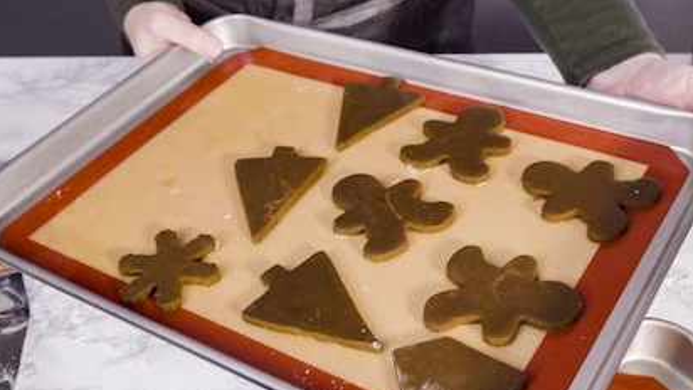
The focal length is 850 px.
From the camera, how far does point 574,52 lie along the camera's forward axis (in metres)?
1.02

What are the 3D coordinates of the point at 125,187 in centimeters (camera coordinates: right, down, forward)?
(-22, -1, 84)

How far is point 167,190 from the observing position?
83 centimetres

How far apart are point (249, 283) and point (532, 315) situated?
0.78ft

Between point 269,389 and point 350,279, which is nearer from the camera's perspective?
point 269,389

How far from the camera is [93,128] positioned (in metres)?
0.89

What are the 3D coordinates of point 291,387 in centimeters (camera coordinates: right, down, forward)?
(-4, 13, 59)

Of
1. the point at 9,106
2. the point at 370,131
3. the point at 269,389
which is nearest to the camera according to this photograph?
the point at 269,389

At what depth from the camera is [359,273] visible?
728 mm

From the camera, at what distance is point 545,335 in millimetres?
649

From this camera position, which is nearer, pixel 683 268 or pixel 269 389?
pixel 269 389

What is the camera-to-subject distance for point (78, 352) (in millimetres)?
916

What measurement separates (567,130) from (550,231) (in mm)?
149

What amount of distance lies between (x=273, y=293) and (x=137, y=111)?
1.07ft

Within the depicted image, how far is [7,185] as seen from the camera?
2.66 feet

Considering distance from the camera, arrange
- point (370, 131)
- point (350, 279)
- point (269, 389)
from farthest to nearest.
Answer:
point (370, 131) > point (350, 279) > point (269, 389)

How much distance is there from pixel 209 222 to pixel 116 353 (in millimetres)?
224

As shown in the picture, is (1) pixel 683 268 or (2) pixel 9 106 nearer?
(1) pixel 683 268

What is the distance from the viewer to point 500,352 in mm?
644

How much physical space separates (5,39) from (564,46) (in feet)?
6.84

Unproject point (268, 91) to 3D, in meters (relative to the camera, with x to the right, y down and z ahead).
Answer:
(-0.09, -0.11, 0.95)

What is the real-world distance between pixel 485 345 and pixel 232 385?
0.34 meters

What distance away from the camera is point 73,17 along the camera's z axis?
259cm
